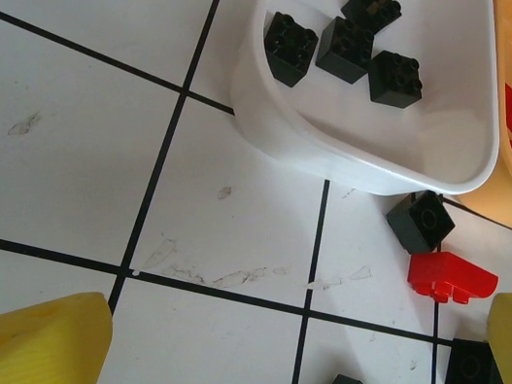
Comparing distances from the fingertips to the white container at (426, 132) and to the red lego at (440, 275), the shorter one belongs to the red lego.
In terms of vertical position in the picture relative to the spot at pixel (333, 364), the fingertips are further up.
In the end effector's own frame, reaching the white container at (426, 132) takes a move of 3.7 inches right, 1.0 inches down and 7.6 inches forward.
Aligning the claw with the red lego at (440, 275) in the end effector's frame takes 3.5 inches right and 3.4 inches down.
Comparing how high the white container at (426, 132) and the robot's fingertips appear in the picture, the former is higher.
